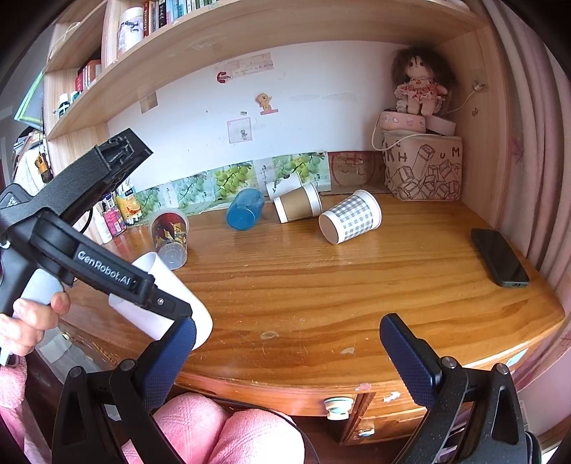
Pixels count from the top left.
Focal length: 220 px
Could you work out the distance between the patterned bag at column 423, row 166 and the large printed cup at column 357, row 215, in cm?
26.3 centimetres.

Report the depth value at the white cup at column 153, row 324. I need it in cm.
13.7 centimetres.

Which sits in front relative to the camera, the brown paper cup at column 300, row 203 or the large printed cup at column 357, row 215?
The large printed cup.

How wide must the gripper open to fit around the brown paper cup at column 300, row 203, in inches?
2.3 inches.

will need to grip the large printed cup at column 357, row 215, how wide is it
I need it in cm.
5.8 centimetres.

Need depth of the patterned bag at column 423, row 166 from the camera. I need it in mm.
407 millimetres.

